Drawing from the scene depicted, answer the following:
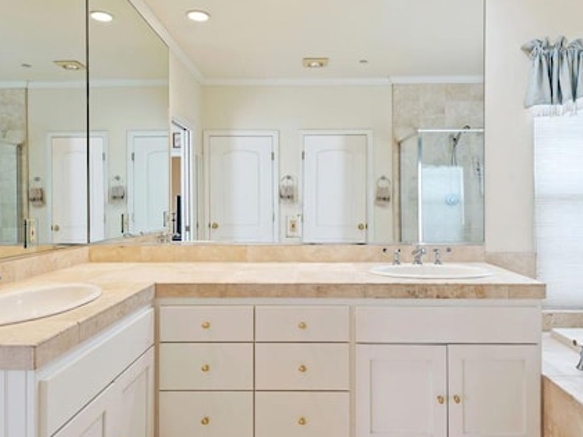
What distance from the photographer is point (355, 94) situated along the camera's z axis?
2438 millimetres

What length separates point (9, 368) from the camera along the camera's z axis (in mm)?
1110

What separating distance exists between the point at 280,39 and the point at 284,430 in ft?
6.45

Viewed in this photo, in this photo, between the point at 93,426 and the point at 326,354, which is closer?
the point at 93,426

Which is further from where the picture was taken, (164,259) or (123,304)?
(164,259)

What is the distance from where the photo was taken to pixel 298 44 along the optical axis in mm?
2481

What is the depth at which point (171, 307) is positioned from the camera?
6.40 feet

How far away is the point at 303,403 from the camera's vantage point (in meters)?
1.94

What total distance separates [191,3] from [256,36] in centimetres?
41

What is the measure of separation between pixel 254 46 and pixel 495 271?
1725mm

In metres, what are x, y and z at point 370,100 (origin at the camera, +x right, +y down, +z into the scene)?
(0.43, -0.64, 2.43)

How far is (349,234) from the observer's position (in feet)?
8.10

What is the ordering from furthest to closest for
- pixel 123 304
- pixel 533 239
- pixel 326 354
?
pixel 533 239 → pixel 326 354 → pixel 123 304

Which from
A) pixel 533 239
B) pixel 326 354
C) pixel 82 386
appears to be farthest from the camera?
pixel 533 239

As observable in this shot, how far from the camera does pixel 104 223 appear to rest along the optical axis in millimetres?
2503

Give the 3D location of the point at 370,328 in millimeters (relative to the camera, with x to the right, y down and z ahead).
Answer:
(335, 464, 1917)

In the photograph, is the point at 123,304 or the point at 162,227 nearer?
the point at 123,304

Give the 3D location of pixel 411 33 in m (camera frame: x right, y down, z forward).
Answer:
(0.66, -1.01, 2.45)

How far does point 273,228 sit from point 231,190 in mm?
310

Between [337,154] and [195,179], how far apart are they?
785mm

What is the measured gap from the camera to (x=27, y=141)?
1939 millimetres

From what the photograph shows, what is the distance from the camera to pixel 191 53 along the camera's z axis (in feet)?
8.34

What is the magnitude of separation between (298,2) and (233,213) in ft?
3.97
